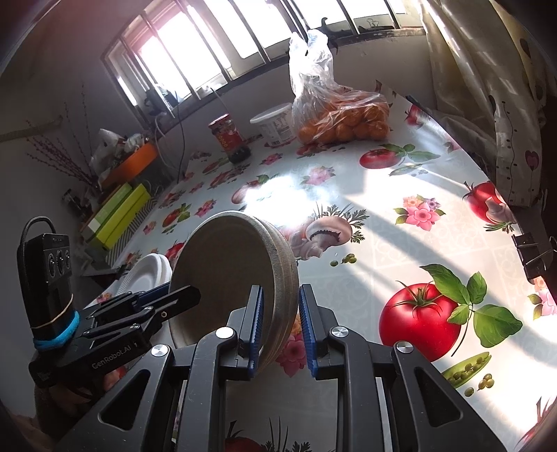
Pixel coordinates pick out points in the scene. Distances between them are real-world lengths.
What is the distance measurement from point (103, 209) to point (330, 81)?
0.77 m

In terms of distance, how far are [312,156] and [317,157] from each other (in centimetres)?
1.4

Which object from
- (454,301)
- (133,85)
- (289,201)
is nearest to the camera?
(454,301)

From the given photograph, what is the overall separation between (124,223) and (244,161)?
0.47 m

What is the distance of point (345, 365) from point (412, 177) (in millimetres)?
262

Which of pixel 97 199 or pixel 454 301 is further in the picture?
pixel 97 199

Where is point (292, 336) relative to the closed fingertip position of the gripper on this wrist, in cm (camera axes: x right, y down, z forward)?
(1.1, 5.1, 4.2)

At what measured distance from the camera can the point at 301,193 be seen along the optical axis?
1.042 ft

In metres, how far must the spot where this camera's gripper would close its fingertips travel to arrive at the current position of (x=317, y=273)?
0.09

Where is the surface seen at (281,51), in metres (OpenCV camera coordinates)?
(0.010, -0.568, 0.477)

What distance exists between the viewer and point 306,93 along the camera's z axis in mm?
370

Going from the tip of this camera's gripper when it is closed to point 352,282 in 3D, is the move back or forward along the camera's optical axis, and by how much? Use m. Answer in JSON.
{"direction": "forward", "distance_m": 0.053}

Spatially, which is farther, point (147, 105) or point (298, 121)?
point (147, 105)

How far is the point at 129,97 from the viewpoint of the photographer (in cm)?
59.0

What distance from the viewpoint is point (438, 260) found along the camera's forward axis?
151 mm

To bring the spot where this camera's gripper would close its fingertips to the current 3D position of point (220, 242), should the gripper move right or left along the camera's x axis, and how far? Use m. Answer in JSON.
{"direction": "left", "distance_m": 0.052}

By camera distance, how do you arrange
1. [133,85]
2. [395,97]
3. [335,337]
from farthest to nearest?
[133,85] > [395,97] > [335,337]

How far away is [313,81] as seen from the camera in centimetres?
33.8

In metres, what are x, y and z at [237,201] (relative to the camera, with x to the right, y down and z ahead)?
(-0.076, -0.064, 0.391)

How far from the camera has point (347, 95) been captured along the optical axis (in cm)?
35.5

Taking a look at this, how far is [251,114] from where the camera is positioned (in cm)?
61.7

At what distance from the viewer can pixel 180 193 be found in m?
0.63

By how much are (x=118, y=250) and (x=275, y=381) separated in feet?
2.21

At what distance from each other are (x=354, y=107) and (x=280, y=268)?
1.173ft

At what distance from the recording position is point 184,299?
0.16 meters

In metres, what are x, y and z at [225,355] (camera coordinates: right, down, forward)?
(-0.020, 0.044, 0.069)

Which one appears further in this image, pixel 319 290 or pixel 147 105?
pixel 147 105
